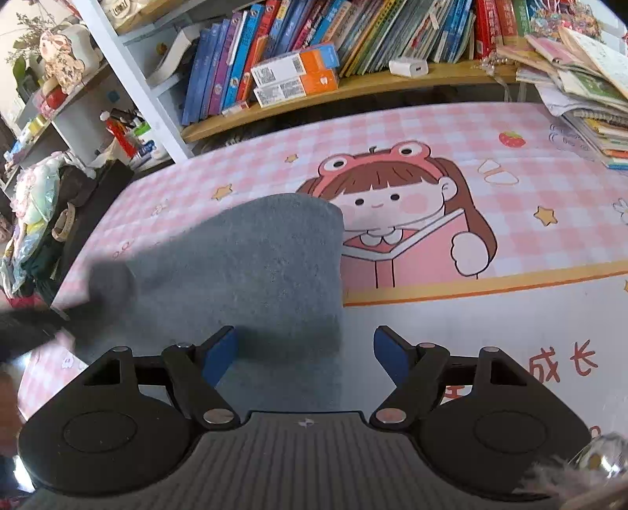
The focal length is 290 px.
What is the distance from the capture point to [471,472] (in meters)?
0.04

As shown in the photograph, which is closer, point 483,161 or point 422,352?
point 422,352

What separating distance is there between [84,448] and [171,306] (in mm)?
140

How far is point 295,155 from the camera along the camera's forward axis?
39.8cm

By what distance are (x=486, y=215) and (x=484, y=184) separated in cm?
4.5

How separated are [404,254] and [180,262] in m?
0.17

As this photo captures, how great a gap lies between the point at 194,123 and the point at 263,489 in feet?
2.23

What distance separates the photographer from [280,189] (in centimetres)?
35.4

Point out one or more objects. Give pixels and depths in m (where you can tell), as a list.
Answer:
- grey knit garment [259, 270]
- bookshelf [353, 82]: 0.427 m
- pink checked table mat [471, 129]: 0.312 m

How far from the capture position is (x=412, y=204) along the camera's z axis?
10.48 inches

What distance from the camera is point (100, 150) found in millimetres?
702

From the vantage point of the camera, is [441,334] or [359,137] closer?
[441,334]

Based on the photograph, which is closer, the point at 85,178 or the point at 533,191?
the point at 533,191

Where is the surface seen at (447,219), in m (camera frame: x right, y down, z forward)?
(0.129, -0.037, 0.240)

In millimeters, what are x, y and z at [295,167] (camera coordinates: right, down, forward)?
(-10, -125, 376)

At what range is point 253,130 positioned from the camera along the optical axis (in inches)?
21.92

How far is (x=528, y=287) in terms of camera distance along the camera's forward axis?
0.17 m

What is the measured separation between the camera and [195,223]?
0.38 meters
